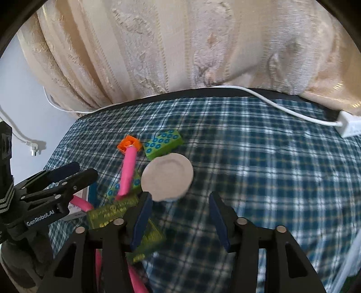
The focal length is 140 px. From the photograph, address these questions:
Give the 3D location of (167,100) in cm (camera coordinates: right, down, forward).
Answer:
(-3.6, -14.5, 32.5)

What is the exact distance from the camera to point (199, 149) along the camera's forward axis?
200 millimetres

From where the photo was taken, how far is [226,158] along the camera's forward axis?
17.8cm

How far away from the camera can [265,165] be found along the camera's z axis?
15.4 centimetres

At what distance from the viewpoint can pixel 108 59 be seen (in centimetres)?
26.1

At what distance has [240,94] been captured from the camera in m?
0.257

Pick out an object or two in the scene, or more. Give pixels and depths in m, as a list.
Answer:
- white dish (167,179): 0.162 m

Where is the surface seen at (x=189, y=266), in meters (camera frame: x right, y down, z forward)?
(0.008, 0.111, 0.111)

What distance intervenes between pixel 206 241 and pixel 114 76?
43.9 cm

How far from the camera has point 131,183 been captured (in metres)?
0.163

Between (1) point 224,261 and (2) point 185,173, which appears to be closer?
(1) point 224,261

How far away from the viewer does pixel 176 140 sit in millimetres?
208

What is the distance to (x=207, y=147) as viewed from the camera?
198 mm

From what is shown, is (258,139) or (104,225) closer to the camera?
(104,225)

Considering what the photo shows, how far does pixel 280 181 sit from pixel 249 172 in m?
0.042

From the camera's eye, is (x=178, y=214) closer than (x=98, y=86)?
Yes

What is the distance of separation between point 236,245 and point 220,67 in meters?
0.299

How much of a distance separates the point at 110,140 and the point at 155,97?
17.0 centimetres
